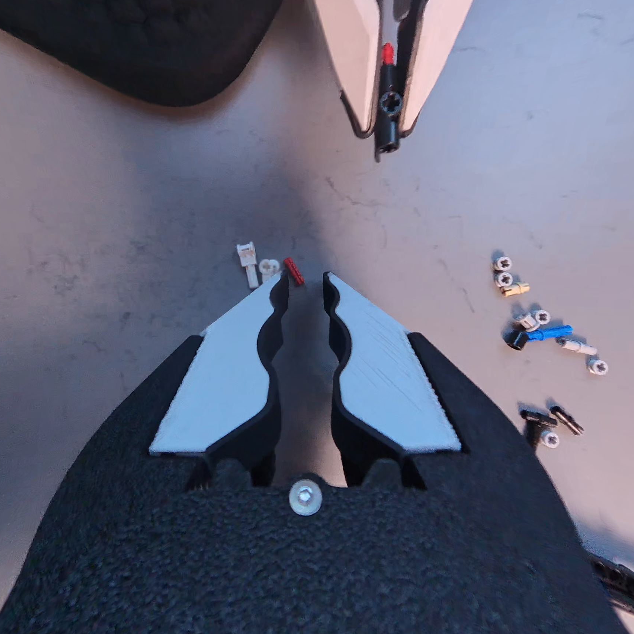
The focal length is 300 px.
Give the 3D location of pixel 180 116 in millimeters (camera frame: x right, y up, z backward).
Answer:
(-75, 111, -157)

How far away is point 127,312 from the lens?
0.505ft

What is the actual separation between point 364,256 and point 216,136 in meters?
0.104

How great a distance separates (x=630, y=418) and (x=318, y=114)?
0.757 feet

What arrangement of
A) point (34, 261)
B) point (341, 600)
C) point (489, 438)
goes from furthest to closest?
point (34, 261)
point (489, 438)
point (341, 600)

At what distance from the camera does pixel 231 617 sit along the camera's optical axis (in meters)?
0.041

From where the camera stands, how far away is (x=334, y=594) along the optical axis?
4.3 centimetres

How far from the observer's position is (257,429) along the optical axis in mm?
69

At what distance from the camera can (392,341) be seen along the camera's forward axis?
94 mm

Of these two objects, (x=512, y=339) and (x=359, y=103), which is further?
(x=512, y=339)

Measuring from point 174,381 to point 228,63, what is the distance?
0.166 metres

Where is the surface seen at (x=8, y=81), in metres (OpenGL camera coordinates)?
(-0.169, 0.130, -0.153)

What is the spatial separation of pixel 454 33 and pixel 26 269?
212mm

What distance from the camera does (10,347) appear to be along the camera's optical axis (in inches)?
5.93

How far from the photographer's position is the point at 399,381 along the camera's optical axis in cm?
8.1

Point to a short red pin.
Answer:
(293, 271)

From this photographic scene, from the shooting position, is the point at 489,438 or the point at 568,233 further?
the point at 568,233

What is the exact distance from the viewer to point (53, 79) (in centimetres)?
15.4
